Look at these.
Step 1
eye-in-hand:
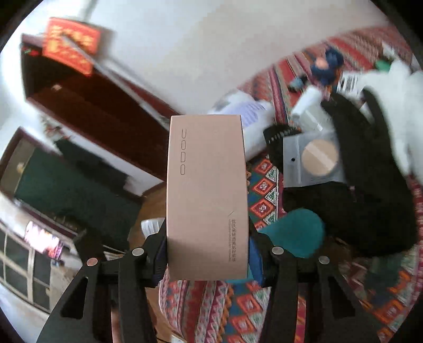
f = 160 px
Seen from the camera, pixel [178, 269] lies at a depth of 0.09 meters.
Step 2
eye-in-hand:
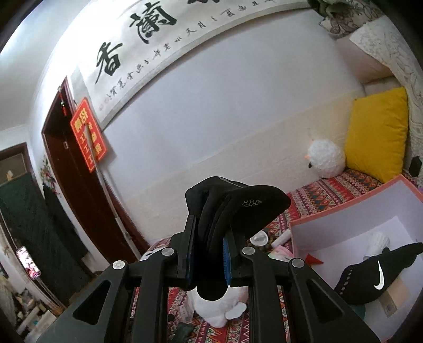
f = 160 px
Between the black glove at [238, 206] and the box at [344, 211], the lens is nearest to the black glove.
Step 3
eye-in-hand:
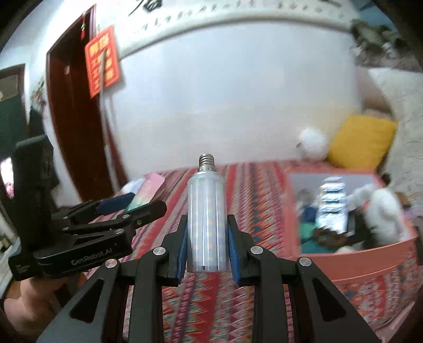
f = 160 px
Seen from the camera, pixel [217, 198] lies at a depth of 0.11 meters.
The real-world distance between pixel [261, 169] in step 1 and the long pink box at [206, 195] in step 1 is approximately 0.19 meters.
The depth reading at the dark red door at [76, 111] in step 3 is 1.18 meters.
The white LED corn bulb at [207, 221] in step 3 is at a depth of 0.10 meters.
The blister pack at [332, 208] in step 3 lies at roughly 0.35 meters from the camera.
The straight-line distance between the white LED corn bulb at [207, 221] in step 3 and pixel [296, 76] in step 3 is 0.95 meters.
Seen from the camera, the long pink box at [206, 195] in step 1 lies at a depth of 0.10 meters.
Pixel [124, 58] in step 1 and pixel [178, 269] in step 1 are 0.87 meters apart.
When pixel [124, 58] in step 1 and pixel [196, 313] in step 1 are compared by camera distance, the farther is pixel [124, 58] in step 1.
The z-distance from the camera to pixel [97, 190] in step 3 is 1.58 meters.
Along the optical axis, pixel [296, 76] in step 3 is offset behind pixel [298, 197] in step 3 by 0.21 meters.
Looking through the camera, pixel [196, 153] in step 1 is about 0.10 meters away.
